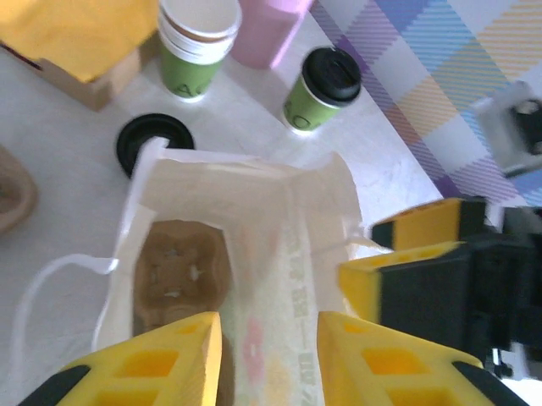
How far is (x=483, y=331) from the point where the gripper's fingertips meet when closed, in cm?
10.0

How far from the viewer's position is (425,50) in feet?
1.870

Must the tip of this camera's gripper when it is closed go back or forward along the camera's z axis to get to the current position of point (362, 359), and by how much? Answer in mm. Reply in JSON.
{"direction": "back", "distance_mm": 28}

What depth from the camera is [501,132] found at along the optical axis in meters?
0.148

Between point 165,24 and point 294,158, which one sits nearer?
point 165,24

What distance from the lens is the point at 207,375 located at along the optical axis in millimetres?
75

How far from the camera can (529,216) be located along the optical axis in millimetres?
164

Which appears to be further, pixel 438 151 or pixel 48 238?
pixel 438 151

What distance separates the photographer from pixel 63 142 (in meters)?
0.399

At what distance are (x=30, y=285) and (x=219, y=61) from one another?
0.329m

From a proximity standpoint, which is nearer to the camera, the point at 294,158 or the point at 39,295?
the point at 39,295

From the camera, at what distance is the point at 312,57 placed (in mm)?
429

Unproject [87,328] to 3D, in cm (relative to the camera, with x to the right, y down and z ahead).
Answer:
(-18.9, 13.2, 34.9)

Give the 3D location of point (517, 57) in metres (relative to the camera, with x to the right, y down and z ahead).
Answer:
(0.366, -0.215, 0.480)

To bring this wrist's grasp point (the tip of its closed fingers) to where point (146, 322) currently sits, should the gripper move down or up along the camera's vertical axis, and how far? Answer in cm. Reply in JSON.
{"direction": "down", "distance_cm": 8.6}

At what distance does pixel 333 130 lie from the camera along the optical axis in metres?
0.560

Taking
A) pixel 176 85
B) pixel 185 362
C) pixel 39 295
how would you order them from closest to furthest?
1. pixel 185 362
2. pixel 39 295
3. pixel 176 85

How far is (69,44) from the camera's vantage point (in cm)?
39.6

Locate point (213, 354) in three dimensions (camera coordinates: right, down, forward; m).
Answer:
(-0.013, 0.038, 0.083)

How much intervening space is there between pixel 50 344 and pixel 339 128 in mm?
496

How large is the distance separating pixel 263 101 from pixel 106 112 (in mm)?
230

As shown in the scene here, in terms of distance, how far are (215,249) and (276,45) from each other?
32.5 cm

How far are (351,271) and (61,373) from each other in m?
0.135

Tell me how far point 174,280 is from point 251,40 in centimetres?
35.9

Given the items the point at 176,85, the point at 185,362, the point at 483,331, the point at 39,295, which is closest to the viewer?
the point at 185,362

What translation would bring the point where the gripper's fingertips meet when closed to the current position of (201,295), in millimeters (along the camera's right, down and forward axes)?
(-74, 69, 284)

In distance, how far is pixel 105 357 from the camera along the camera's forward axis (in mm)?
66
